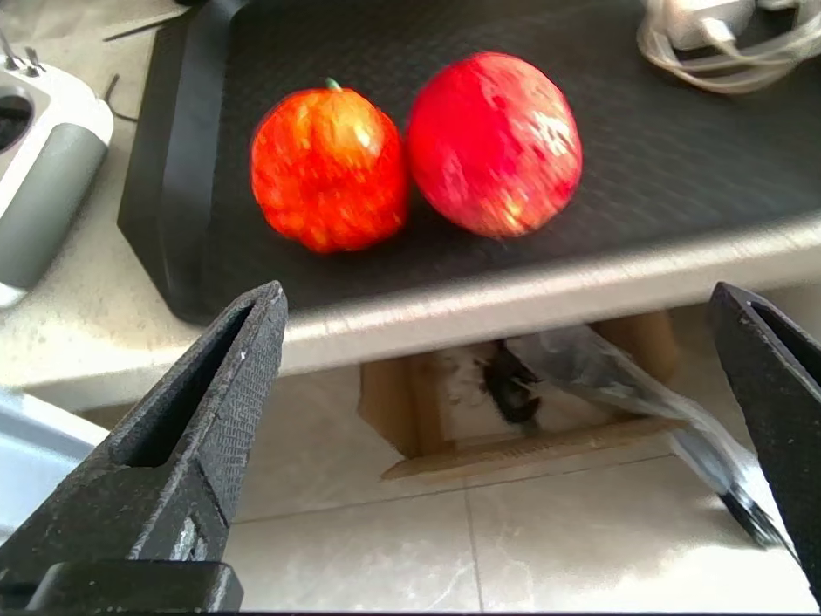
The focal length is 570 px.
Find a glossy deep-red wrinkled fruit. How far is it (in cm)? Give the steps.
Location: (491, 136)
Edge pixels: (418, 185), (569, 109)
Size in pixels = sqrt((569 - 418)^2 + (185 - 109)^2) = 169 px
Real size ≈ 7.7 cm
Distance = focal length * real size / size in pixels = 570 * 7.7 / 169 = 26.0 cm
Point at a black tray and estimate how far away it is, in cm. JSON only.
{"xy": [705, 162], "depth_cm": 29.9}
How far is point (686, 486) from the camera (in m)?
1.029
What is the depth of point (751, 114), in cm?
30.8
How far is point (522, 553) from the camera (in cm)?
102.2
